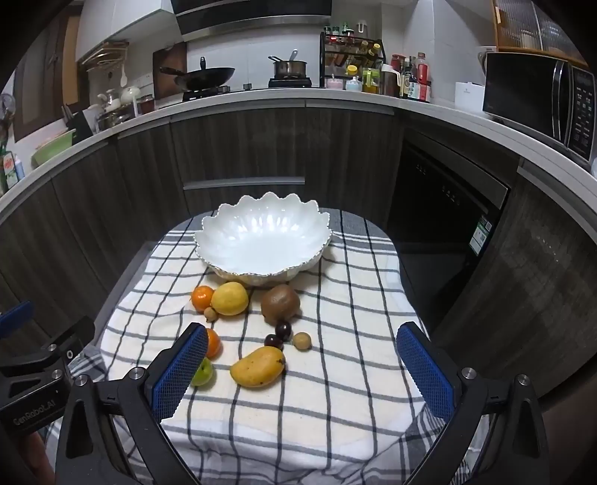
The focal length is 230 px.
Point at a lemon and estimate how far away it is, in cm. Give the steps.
Location: (231, 299)
Endpoints: (221, 285), (236, 314)
Apparent size = √((236 - 221)² + (314 - 285)²) = 33 px
Physical size ≈ 5.2 cm
Depth = focal length × physical size / apparent size = 230 × 5.2 / 33 = 36.2 cm
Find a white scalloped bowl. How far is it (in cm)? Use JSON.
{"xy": [270, 238], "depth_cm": 52.9}
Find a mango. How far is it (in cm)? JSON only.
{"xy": [258, 369], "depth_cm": 26.5}
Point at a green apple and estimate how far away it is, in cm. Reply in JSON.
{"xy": [204, 372], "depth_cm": 25.8}
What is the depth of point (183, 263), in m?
0.470
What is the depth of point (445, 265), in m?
0.565
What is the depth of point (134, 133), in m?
0.757
